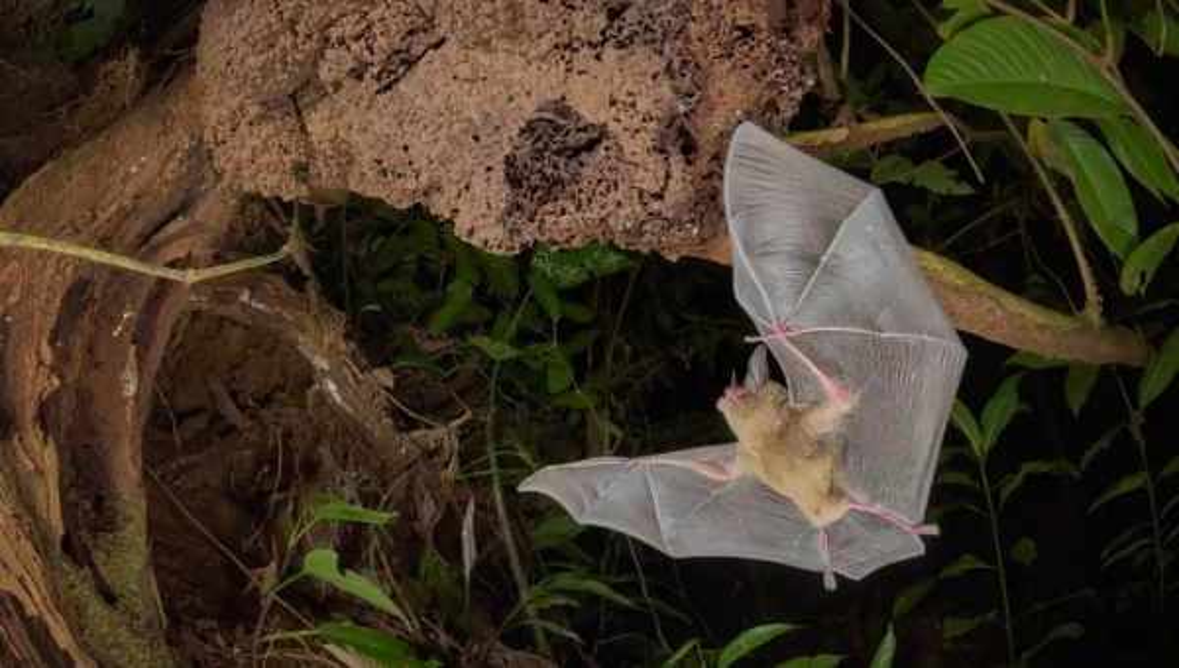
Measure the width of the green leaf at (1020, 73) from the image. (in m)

About 0.040 m.

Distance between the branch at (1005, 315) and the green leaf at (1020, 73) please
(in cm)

It's about 13.4 cm.

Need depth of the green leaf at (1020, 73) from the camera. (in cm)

It's roughly 83.9 cm from the lens.

